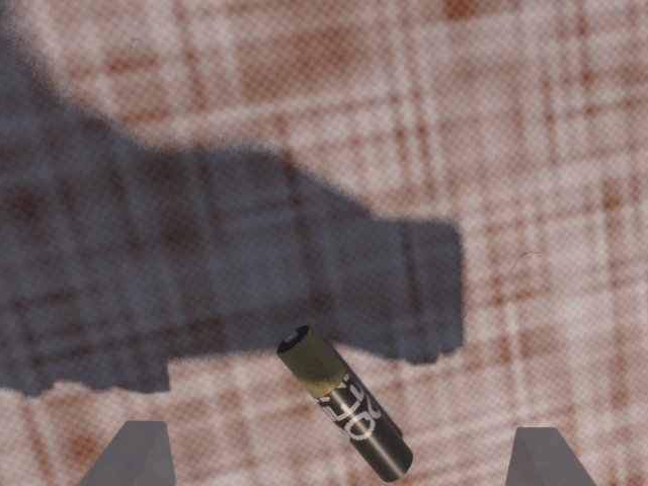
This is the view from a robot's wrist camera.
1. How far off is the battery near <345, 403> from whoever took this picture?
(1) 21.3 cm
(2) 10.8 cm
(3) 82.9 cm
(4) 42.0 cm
(2) 10.8 cm
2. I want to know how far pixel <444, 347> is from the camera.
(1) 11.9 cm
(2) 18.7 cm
(1) 11.9 cm
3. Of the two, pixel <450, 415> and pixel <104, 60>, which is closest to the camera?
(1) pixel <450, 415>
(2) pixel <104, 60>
(2) pixel <104, 60>
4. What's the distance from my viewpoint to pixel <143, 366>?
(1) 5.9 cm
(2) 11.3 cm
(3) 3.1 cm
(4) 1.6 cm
(2) 11.3 cm
